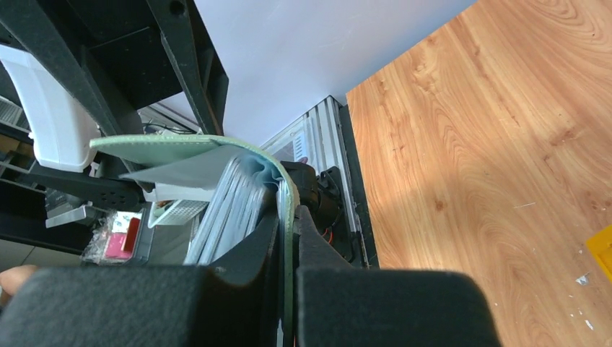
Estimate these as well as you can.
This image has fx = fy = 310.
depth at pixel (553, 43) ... 0.431 m
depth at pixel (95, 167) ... 0.415 m
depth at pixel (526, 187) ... 0.383 m
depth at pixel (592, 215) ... 0.328 m
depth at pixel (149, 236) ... 3.454 m
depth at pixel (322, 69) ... 0.696 m
